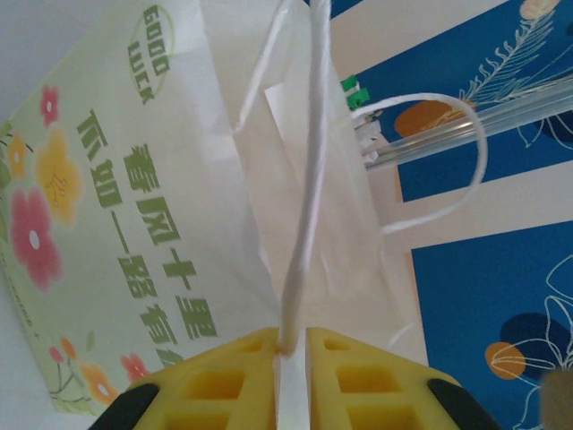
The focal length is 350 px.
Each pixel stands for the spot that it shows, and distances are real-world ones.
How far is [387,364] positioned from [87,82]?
16.7cm

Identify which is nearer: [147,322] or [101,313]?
[147,322]

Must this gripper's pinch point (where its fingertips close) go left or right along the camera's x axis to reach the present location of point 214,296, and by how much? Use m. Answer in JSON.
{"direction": "left", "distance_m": 0.031}

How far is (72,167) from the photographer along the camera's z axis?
0.176 m

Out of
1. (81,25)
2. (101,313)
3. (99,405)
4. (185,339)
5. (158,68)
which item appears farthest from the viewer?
(81,25)

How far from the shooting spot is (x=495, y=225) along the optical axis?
2.261 feet

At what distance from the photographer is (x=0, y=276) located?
0.885ft

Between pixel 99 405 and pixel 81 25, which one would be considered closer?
pixel 99 405

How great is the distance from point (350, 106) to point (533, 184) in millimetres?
481

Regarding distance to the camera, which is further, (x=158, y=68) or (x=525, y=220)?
(x=525, y=220)

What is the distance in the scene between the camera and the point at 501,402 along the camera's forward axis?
23.82 inches

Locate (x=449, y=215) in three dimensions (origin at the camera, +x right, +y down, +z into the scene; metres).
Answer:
(0.346, 0.002, 0.745)

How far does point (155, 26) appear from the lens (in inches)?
5.18

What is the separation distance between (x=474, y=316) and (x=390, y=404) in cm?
71.5

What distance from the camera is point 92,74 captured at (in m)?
0.155

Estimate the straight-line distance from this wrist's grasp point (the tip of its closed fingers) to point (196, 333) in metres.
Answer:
0.076

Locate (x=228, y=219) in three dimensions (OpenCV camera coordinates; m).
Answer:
(-0.022, 0.002, 0.131)

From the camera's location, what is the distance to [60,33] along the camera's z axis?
0.358 meters

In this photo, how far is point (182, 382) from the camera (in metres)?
0.065

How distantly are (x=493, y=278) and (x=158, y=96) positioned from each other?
0.712 m

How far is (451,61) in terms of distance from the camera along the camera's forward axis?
0.597 meters

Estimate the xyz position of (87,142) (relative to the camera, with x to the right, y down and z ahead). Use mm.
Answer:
(-94, -34, 165)

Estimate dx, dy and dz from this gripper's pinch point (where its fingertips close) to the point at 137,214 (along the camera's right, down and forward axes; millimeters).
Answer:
(-68, -35, 62)

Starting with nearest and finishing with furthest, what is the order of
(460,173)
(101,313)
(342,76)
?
(101,313), (342,76), (460,173)

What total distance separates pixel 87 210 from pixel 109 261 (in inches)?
1.09

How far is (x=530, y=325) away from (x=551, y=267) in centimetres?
11.0

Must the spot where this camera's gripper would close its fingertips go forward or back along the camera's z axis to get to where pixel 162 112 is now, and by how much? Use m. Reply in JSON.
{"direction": "forward", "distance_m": 0.041}
